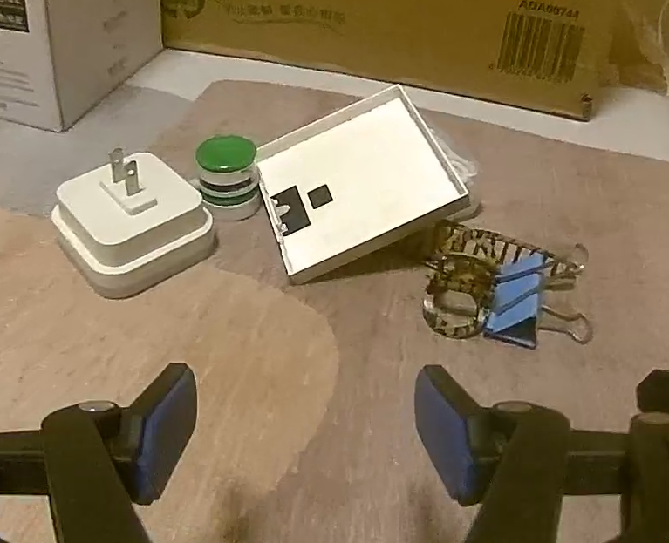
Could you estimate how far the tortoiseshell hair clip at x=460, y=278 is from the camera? About 11.8 in
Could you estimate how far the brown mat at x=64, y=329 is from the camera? About 10.1 in
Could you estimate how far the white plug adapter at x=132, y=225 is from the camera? About 10.5 in
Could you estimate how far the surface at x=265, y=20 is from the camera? About 16.9 in
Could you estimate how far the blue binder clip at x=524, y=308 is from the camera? About 10.8 in
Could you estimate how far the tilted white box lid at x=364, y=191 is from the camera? About 12.0 in
